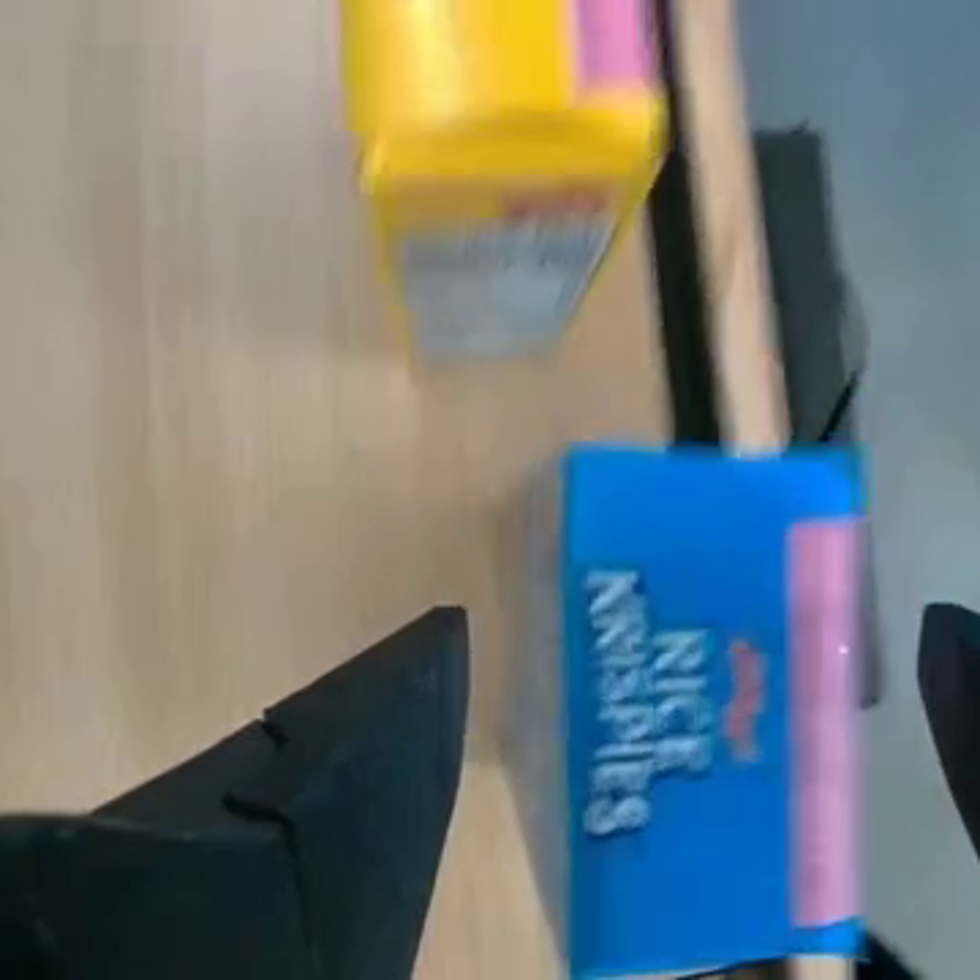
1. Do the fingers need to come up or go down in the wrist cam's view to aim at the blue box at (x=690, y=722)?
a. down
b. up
a.
